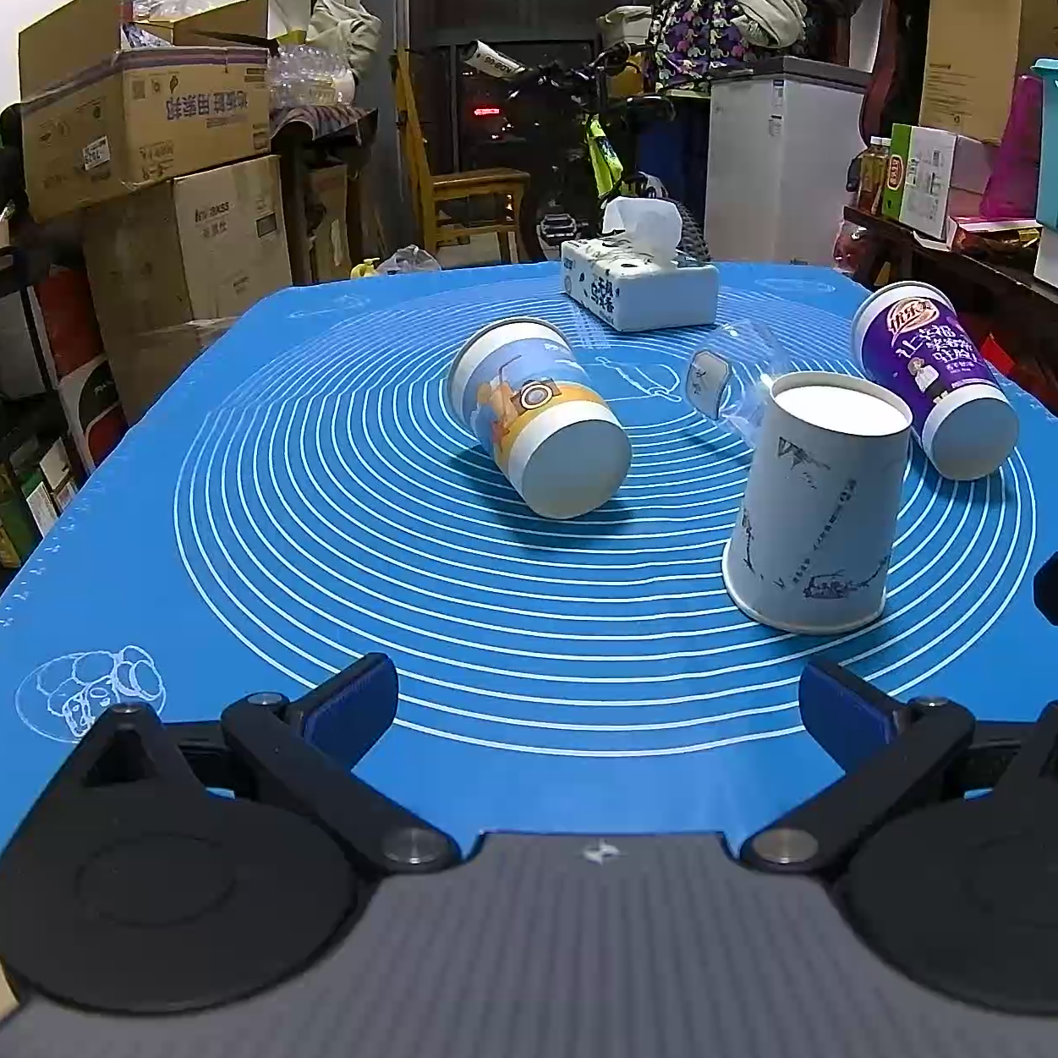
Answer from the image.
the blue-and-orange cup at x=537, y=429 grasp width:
5 cm
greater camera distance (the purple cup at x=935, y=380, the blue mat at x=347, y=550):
the purple cup
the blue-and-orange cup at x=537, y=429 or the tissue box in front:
the blue-and-orange cup
